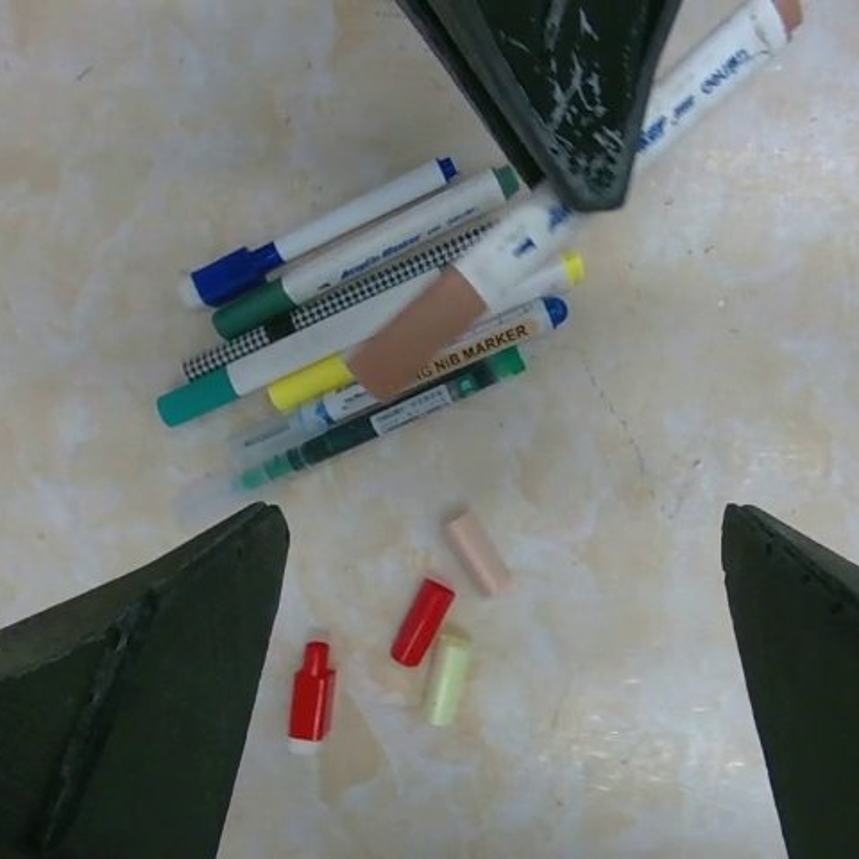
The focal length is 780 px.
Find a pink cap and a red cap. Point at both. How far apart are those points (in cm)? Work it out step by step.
Pink cap: at (476, 553), depth ≈ 27.5 cm
Red cap: at (421, 620), depth ≈ 27.8 cm
Gap across the image ≈ 3.2 cm
Depth gap = 27.8 − 27.5 = 0.3 cm
Straight-line distance = √(gap across the image² + depth gap²) = √(3.2² + 0.3²) = 3.2 cm
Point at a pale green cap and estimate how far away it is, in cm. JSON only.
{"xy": [451, 677], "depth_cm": 27.6}
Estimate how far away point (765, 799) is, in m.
0.275
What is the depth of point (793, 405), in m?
0.274
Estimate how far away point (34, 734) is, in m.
0.071
